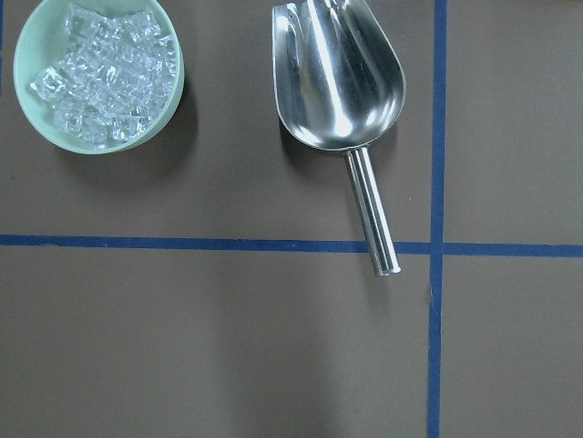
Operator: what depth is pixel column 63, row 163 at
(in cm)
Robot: 38.3
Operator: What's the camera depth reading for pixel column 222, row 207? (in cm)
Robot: 36.7
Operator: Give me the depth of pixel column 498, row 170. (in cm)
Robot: 34.3
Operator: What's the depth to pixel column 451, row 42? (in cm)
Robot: 34.7
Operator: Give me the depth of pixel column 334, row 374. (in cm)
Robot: 35.6
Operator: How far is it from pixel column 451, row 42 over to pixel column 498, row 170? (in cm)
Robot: 11.2
